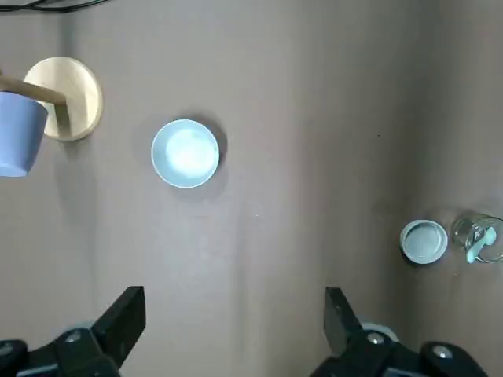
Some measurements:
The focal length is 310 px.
How much lateral travel brings the tool tip in line with the bowl @ (184, 153)?
=> For the bowl @ (184, 153): 127 mm left.
By how much should the gripper move forward to bring its tips level with the bowl @ (184, 153)?
=> It's 426 mm.
Determine the vertical component, in the gripper camera image, of the bowl @ (184, 153)'s offset from the gripper's pointing line.
=> Just 71 mm up.
